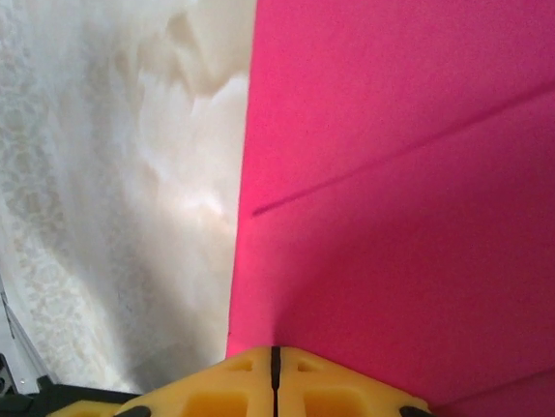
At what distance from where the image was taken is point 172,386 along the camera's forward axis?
0.07 m

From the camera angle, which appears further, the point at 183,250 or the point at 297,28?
the point at 183,250

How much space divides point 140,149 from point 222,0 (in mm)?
60

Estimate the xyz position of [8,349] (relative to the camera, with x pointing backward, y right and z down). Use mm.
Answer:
(-576, -419, 220)

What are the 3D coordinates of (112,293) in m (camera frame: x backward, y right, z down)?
(-0.179, -0.079, 0.041)

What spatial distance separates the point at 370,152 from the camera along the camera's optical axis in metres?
0.06

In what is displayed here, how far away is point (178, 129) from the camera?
10.6 cm

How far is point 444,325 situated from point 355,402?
0.02 metres

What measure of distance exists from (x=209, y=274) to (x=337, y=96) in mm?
67

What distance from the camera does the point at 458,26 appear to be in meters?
0.05

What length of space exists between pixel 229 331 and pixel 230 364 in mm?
30

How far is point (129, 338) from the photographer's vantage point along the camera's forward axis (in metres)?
0.18

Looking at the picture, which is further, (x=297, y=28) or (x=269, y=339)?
(x=269, y=339)

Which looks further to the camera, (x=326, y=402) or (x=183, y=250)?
(x=183, y=250)

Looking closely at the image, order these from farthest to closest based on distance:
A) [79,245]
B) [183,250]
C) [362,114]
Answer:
1. [79,245]
2. [183,250]
3. [362,114]

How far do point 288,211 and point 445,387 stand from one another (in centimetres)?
4.2

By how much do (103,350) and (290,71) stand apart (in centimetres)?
20.5

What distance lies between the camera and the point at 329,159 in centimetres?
6.9

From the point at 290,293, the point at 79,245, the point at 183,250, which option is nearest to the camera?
the point at 290,293

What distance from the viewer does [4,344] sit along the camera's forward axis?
0.57 metres

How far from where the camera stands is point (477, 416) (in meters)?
0.06

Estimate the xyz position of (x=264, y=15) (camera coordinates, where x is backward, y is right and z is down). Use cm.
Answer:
(-7.3, -0.2, -3.6)

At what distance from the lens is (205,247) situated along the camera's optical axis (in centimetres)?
10.9
